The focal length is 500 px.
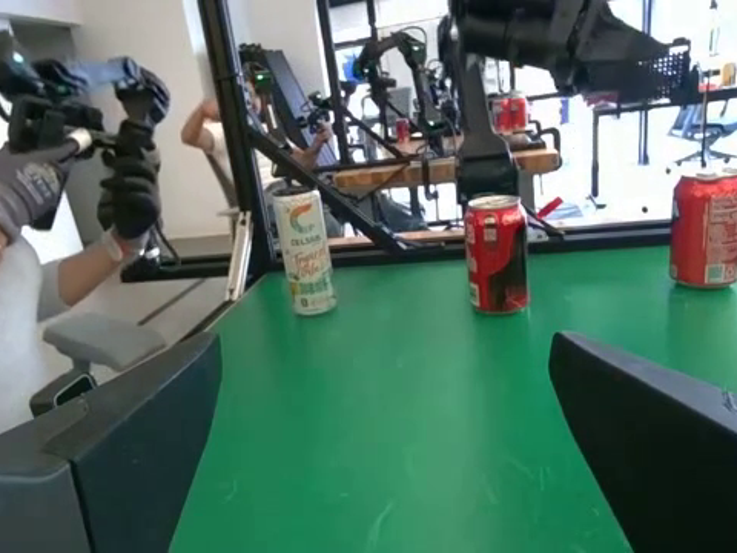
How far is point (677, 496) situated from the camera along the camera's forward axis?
0.244 feet

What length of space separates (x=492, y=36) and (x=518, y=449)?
40.3cm

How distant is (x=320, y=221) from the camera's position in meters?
0.602

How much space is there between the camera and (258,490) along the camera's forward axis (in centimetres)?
33.7

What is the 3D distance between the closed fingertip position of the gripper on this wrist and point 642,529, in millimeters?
52

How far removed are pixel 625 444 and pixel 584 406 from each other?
0.040ft

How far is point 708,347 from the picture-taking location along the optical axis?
43.8 centimetres

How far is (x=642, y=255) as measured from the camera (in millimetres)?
663

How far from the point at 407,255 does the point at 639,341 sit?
1.195ft

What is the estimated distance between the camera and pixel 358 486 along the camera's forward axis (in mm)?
331

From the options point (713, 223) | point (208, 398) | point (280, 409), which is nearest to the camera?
point (208, 398)

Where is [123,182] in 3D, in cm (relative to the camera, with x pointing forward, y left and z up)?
(59.4, 29.8, 11.5)

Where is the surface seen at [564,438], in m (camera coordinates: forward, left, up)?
(0.357, -0.139, -0.115)

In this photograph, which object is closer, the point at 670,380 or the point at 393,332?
the point at 670,380

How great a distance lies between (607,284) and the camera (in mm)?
589

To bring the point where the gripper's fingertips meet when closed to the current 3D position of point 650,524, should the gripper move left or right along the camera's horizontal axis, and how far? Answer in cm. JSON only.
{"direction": "right", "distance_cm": 3.8}

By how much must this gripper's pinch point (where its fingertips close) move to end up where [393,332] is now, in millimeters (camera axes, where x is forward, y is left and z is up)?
(434, -20, -42)

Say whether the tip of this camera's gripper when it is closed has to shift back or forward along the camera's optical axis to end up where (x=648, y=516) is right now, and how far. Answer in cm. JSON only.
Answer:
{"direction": "back", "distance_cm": 2.9}

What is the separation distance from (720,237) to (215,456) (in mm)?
534

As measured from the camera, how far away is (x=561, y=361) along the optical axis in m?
0.106

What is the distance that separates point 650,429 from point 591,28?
465mm

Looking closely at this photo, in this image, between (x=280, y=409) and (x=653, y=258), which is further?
(x=653, y=258)

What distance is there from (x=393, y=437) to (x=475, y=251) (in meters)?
0.244

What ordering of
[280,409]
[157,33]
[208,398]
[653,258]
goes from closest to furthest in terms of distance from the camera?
[208,398] → [280,409] → [653,258] → [157,33]

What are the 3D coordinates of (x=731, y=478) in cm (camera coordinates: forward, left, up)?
(6.5, -4.7, -2.6)

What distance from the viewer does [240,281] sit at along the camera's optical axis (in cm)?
73.4
